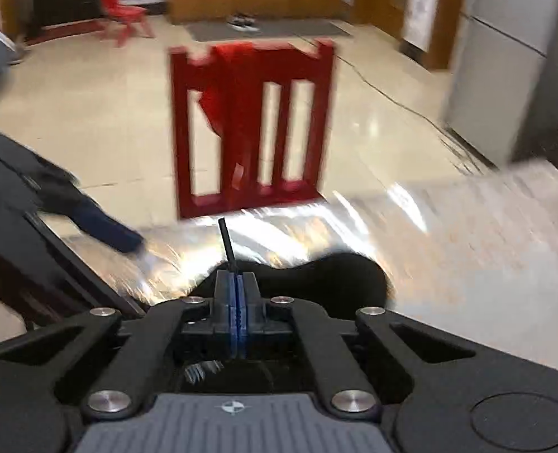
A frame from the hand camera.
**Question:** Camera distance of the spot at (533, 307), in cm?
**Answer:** 39.3 cm

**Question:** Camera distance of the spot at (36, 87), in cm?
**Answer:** 229.2 cm

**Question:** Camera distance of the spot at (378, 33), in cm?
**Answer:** 366.5 cm

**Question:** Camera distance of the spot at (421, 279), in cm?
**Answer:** 41.5 cm

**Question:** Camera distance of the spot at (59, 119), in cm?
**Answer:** 200.4 cm

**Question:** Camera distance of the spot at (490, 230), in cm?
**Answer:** 48.3 cm

